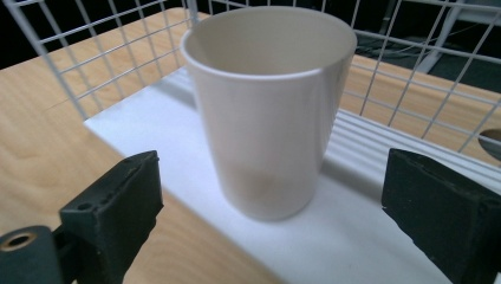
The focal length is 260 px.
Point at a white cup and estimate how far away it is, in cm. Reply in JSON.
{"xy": [268, 55], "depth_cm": 14.2}
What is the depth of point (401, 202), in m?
0.081
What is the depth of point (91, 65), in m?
0.349
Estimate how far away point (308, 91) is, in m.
0.090
